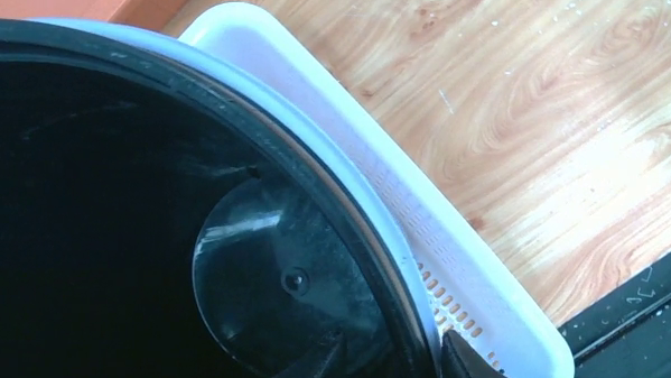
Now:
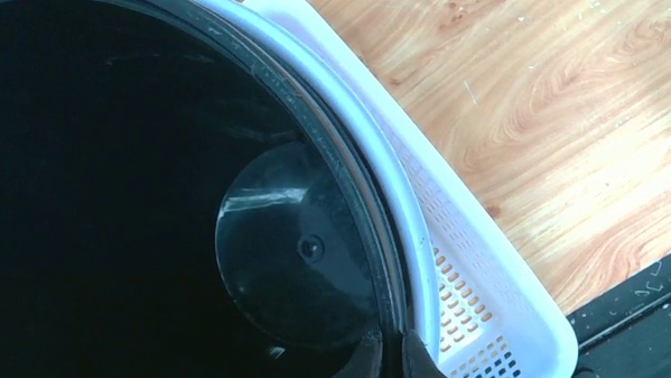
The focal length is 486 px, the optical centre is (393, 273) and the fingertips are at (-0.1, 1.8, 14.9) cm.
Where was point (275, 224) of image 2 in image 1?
[252, 262]
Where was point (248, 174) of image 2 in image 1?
[218, 213]
